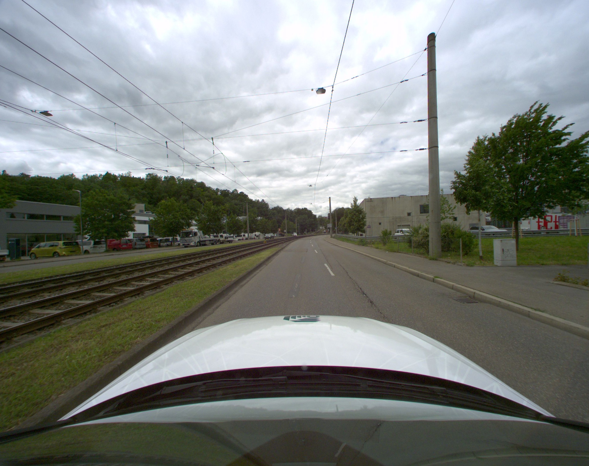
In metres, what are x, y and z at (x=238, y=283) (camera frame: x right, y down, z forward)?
(-1.79, 1.53, 6.59)

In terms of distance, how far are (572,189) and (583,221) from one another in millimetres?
22236

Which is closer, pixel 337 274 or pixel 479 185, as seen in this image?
pixel 337 274

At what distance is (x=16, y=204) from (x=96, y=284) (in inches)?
704

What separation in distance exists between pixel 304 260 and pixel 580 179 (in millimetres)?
14637

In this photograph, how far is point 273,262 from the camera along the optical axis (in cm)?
1155

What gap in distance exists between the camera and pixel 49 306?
204 inches

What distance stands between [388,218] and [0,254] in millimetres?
47724

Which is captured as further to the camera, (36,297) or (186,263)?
(186,263)

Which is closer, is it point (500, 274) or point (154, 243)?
point (500, 274)

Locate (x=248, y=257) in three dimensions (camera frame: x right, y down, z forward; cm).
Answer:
(-299, 153, 1311)

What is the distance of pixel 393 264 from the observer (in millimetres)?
10029

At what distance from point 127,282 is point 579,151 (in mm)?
22764

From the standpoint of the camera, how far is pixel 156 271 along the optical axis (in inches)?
356

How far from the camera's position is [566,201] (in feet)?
38.1

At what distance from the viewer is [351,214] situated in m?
36.5

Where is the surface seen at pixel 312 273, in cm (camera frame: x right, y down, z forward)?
(51, 155, 832)

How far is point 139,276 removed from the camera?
311 inches

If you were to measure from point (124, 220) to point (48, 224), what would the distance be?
14.7m

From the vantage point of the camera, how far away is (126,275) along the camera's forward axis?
29.5 ft

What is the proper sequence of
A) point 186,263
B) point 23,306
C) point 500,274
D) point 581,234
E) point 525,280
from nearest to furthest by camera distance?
point 23,306 < point 525,280 < point 500,274 < point 186,263 < point 581,234

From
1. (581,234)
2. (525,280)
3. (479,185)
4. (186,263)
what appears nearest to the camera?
(525,280)

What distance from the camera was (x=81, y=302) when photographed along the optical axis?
5493mm
